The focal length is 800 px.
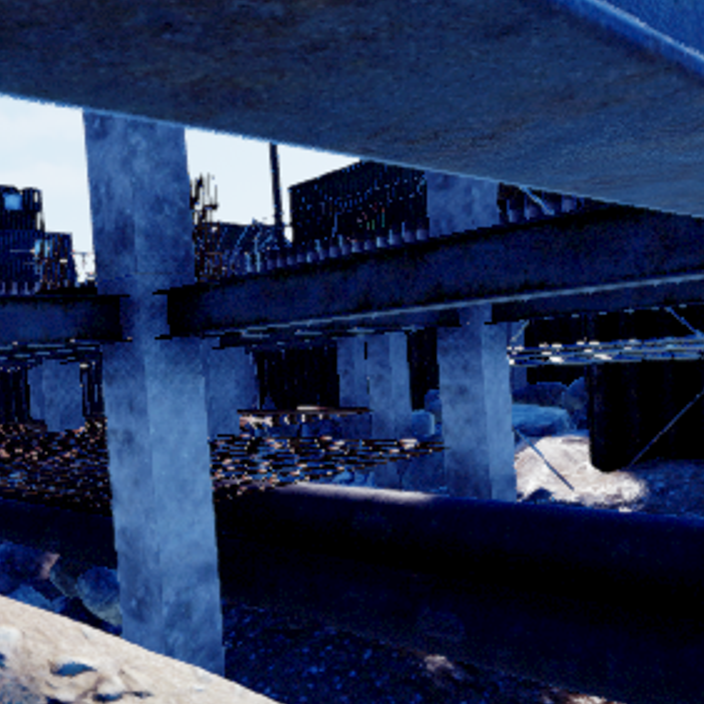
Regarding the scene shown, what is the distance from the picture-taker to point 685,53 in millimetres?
779

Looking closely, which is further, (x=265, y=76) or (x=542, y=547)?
(x=542, y=547)

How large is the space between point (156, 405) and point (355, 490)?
9.06ft

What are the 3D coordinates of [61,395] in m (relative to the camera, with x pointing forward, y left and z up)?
(16.33, 6.30, -0.94)

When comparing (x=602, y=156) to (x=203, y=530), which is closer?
(x=602, y=156)

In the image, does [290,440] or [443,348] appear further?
[290,440]

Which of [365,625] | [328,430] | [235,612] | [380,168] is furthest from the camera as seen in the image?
[380,168]

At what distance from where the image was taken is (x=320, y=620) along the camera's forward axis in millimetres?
7900

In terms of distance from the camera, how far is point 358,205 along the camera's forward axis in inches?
1123

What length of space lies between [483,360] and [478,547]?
338 cm

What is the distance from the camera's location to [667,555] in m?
6.21

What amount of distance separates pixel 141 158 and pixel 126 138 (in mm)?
192

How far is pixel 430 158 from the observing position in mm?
996

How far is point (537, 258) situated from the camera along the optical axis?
174 inches

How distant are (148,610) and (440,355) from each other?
5346 mm

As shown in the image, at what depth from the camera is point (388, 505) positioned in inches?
307

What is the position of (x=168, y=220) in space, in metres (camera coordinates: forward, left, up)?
(6.42, 1.53, 1.07)

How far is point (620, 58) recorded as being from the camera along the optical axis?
72 cm

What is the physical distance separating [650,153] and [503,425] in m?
9.41

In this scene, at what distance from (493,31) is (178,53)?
227mm

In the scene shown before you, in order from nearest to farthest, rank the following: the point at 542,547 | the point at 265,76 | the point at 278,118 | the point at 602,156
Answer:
the point at 265,76, the point at 278,118, the point at 602,156, the point at 542,547

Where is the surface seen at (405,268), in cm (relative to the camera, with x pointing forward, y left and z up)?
(492, -27, 49)

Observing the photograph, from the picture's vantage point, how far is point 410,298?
4905 millimetres
